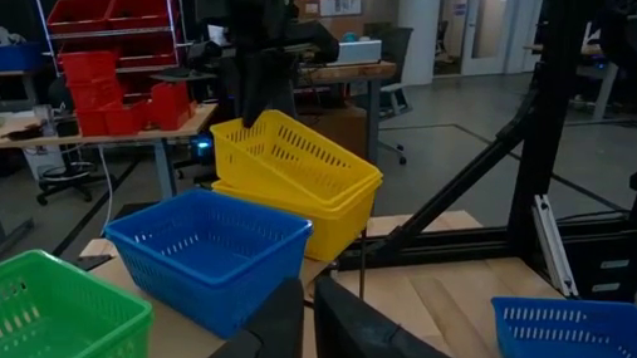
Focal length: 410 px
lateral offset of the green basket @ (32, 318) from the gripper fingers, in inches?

Left 8.1 in.

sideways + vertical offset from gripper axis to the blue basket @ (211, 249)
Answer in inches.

Left 3.1 in / down 4.2 in.

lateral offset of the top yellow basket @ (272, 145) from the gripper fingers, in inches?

Left 0.7 in.

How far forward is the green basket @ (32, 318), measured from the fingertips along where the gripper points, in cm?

18.1 cm.

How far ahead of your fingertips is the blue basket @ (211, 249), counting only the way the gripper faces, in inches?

11.4 in.

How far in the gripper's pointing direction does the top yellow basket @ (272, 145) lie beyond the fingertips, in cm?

38.2 cm.

